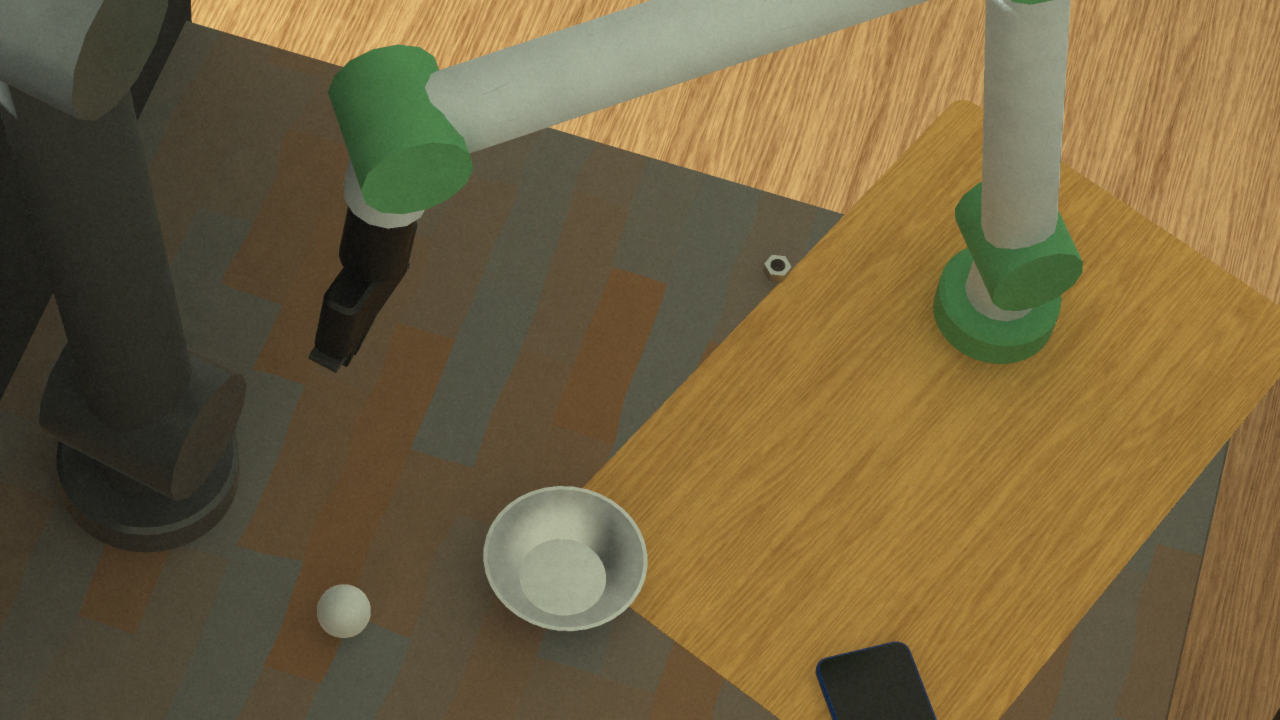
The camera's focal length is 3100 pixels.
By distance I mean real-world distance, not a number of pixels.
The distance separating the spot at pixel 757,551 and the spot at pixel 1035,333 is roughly 0.29 metres.
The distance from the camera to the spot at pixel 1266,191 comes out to 3.54 metres.
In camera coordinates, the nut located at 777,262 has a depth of 2.52 metres.
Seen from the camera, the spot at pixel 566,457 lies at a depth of 2.41 metres.
